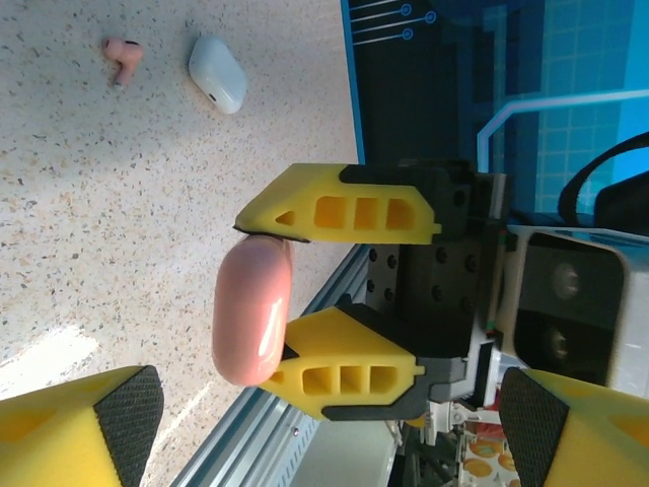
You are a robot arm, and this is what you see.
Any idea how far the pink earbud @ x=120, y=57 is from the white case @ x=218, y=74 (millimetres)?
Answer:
approximately 84 mm
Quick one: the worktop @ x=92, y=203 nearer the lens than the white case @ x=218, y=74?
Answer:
yes
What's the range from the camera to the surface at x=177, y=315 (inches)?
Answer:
approximately 11.8 in
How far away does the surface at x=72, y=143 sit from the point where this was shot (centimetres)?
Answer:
approximately 22.2 cm
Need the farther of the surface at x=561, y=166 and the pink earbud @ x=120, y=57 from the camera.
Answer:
the surface at x=561, y=166
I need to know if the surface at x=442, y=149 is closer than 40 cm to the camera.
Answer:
no
